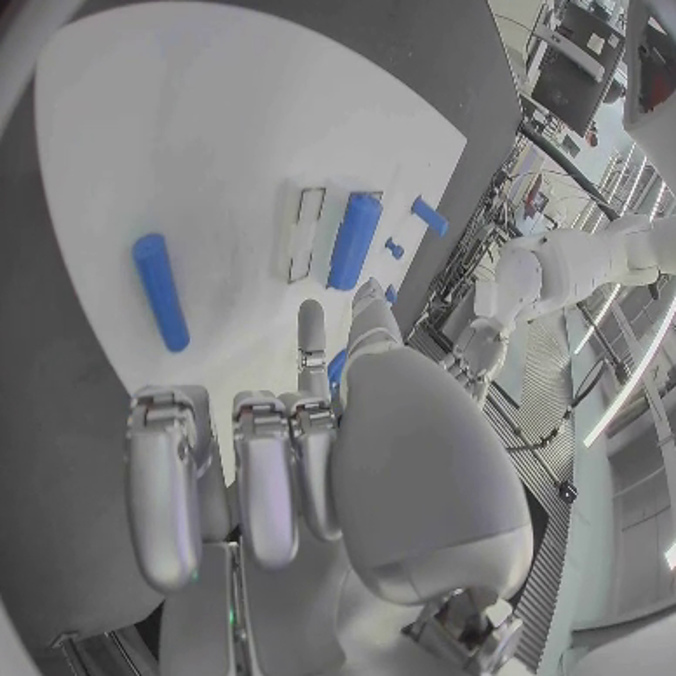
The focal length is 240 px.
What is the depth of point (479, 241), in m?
0.701
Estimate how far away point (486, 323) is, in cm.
35.9
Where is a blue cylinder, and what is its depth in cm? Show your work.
Position in the image: (356, 234)
Edges: (338, 236), (368, 246)
Apparent size = sqrt((368 - 338)^2 + (246 - 236)^2) = 32 px
True size ≈ 2.2 cm
Depth = focal length * true size / apparent size = 240 * 2.2 / 32 = 16.5 cm
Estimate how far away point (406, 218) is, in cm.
25.2
